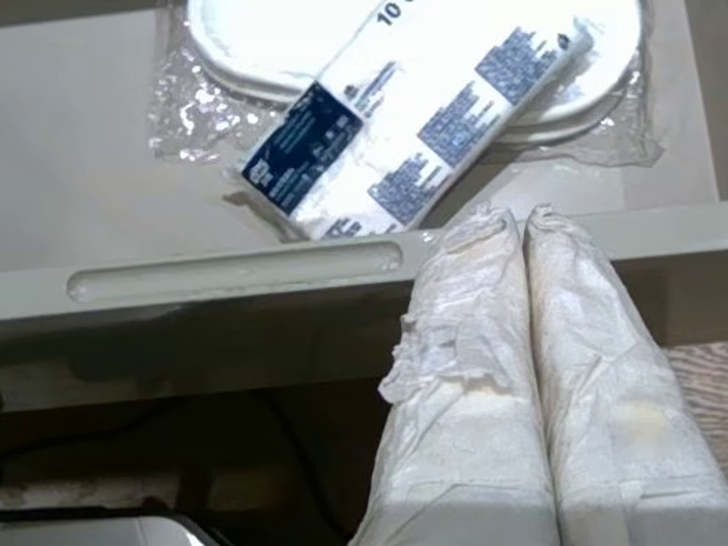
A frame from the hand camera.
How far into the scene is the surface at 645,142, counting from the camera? around 50 centimetres
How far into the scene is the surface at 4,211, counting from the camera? around 56 centimetres
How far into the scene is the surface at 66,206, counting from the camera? around 55 centimetres
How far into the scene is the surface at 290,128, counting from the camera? around 48 centimetres
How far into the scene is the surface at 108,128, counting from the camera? around 56 centimetres
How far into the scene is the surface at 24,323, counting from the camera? around 32 centimetres
